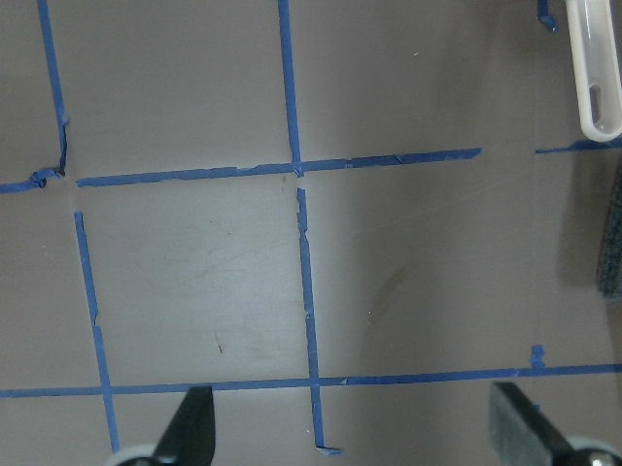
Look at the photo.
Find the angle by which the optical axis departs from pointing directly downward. Around 12 deg.
